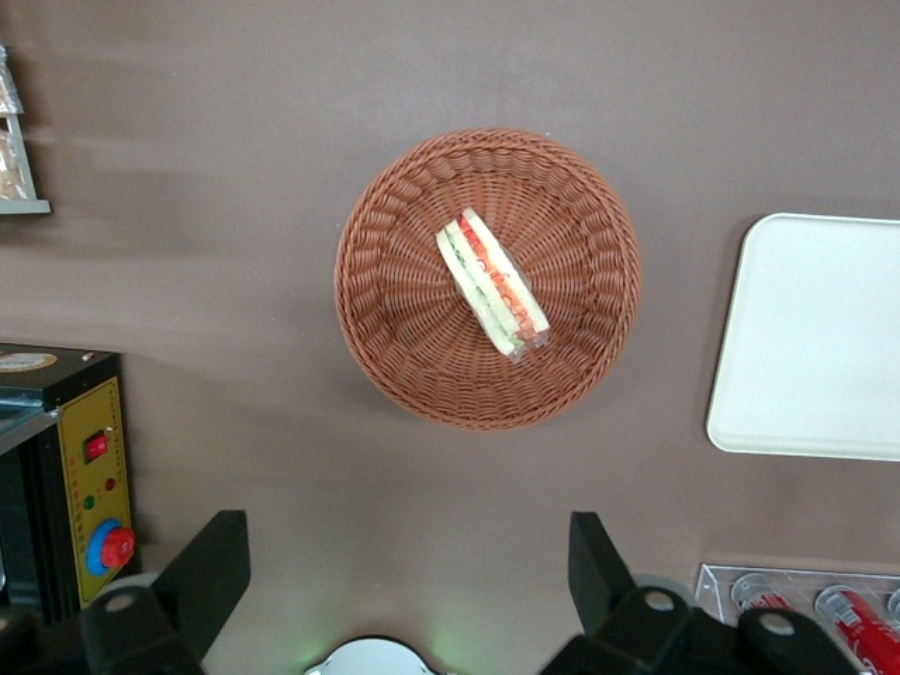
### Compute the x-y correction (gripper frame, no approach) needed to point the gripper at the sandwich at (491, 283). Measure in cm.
4.7cm to the right; 5.2cm up

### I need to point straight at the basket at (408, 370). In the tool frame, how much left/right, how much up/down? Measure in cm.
3.3cm to the left; 4.3cm down

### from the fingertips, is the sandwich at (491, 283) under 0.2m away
no

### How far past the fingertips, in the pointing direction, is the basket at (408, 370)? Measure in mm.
412mm

